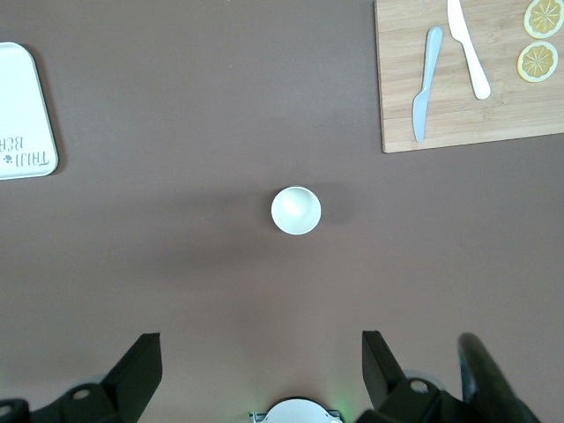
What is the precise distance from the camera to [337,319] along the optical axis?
65.4 centimetres

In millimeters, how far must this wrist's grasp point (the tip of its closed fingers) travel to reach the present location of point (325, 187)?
456

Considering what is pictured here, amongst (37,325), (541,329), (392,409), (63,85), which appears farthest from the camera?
(37,325)

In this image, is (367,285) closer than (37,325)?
Yes

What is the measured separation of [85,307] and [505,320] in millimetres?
815

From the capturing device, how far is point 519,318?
63.9 centimetres

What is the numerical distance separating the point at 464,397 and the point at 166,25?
627 millimetres

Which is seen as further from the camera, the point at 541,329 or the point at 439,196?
the point at 541,329

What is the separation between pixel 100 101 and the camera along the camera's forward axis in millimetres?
581

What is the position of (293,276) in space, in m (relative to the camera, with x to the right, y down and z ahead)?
(0.018, 0.118, 0.638)

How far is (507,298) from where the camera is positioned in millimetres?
631

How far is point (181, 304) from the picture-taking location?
2.164 ft

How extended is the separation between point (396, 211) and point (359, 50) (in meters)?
0.276

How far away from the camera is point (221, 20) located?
0.547 metres

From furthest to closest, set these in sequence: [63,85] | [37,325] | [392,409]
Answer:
[37,325] > [63,85] > [392,409]

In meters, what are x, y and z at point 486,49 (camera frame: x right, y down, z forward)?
(0.320, -0.257, 0.532)

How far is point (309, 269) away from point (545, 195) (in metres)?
0.431

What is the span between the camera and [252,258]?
0.634 m

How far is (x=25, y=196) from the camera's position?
624mm

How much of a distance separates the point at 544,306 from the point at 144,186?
0.771 meters

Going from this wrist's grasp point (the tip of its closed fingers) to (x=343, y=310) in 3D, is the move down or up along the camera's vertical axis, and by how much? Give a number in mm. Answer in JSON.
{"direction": "down", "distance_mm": 127}

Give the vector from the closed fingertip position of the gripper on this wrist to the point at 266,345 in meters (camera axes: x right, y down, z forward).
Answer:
(-0.024, 0.203, 0.509)

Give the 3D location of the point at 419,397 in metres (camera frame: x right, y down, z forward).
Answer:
(0.040, 0.054, 0.099)

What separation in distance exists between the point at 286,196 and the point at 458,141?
30.1 centimetres

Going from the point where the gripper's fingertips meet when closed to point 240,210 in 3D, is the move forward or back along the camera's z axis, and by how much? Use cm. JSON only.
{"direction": "forward", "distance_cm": 45.1}

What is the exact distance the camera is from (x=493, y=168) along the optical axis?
0.580 meters

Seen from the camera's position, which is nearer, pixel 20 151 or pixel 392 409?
pixel 392 409
